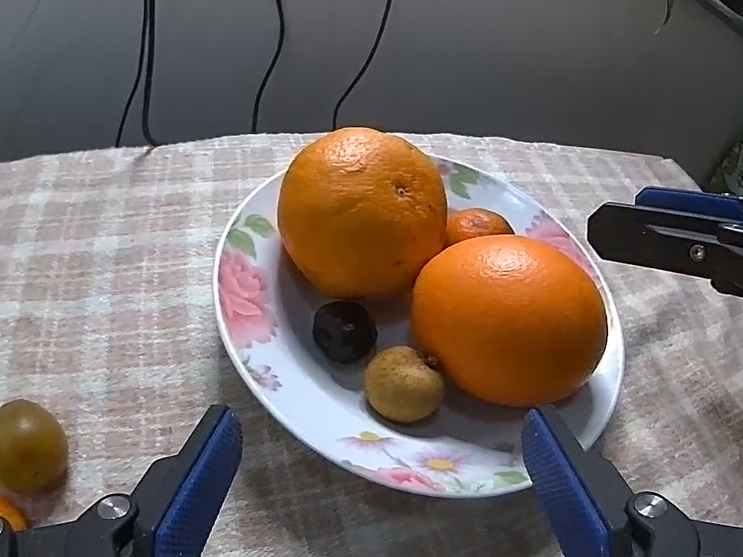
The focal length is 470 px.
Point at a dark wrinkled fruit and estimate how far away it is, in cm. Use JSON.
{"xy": [346, 333], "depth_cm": 17.6}
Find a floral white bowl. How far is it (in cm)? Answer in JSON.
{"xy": [466, 450], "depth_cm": 15.7}
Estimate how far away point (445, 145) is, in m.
0.326
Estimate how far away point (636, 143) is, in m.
0.581
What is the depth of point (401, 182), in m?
0.176
